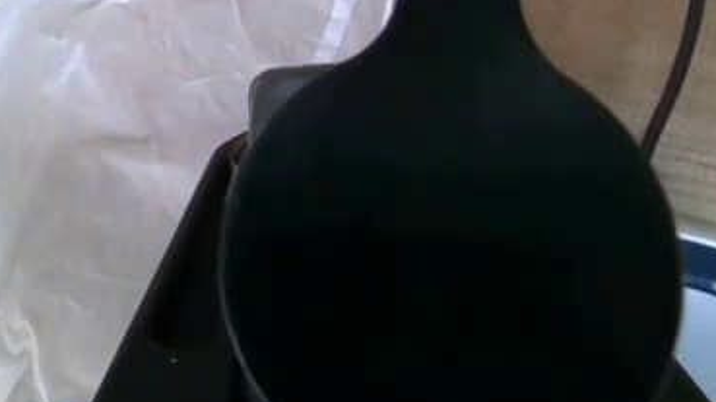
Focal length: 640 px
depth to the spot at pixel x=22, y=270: 11.5 in
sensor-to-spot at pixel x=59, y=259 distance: 11.4 in
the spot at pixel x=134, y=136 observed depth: 11.4 in
